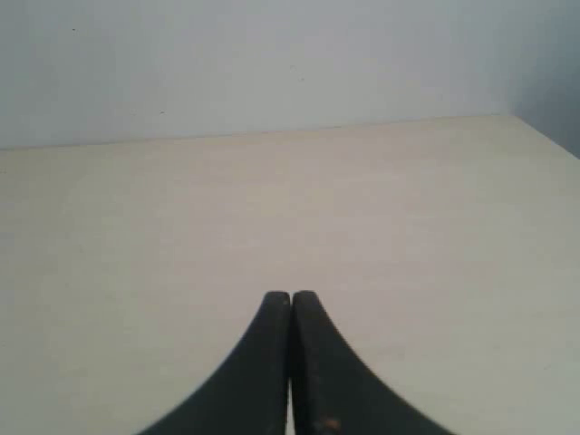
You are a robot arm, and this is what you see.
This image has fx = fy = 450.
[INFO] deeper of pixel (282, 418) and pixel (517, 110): pixel (517, 110)
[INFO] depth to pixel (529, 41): 25.8 inches
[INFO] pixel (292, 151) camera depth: 25.0 inches
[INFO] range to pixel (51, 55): 24.4 inches
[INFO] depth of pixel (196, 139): 26.8 inches
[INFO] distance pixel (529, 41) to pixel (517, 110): 4.3 inches
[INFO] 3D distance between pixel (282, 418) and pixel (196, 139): 25.4 inches
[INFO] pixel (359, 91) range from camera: 26.8 inches
